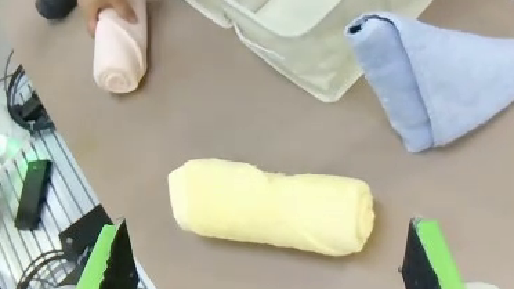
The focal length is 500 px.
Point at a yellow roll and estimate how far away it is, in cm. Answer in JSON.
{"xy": [271, 206], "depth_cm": 51.7}
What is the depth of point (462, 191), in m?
0.517
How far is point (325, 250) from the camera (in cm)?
50.0
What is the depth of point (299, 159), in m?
0.615
